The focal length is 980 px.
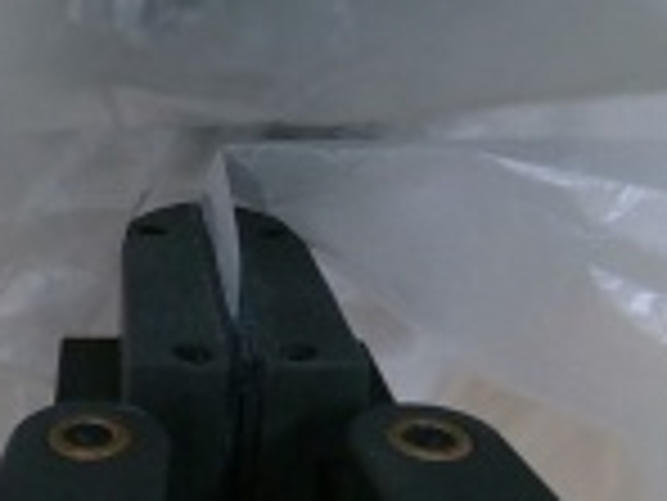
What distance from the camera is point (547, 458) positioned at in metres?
0.115

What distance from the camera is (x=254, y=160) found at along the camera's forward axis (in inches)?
4.83

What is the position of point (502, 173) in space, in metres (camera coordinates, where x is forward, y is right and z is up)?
(0.120, 0.019, 0.009)

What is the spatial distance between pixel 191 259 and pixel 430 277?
31mm

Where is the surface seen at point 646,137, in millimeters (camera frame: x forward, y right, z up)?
(125, 36, 13)

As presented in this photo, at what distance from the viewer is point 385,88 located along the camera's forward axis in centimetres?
12.8

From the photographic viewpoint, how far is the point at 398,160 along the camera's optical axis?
0.400 feet

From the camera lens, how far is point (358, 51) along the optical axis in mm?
129

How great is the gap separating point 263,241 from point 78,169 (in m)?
0.028

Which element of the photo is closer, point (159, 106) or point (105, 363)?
point (105, 363)

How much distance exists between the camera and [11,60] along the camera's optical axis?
0.384 feet

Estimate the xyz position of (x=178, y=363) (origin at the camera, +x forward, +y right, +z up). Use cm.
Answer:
(8.1, -1.3, -0.9)

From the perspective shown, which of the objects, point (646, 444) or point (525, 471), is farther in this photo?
point (646, 444)

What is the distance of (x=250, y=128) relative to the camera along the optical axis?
0.129 meters

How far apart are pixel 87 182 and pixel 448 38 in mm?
49

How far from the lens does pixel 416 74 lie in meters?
0.128

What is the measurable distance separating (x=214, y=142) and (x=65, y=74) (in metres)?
0.021

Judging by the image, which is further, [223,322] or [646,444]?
[646,444]

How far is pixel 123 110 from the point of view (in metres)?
0.123

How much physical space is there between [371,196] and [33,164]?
0.133 feet
